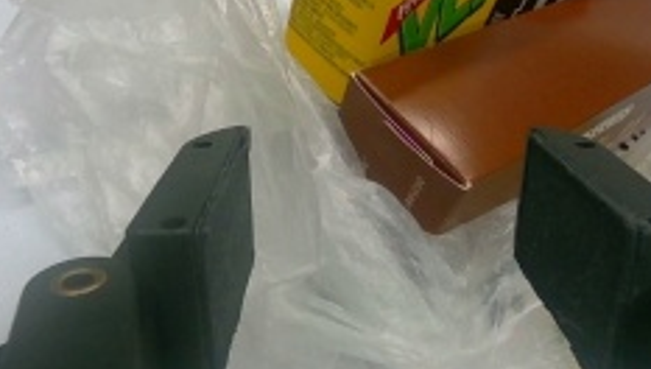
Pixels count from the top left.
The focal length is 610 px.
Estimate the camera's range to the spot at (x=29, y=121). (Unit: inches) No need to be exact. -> 8
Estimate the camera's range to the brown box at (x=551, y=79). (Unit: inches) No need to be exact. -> 8
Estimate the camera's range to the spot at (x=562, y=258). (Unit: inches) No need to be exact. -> 4
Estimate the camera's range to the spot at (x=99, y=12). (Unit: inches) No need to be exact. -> 5
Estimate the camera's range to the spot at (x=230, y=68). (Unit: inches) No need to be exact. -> 5
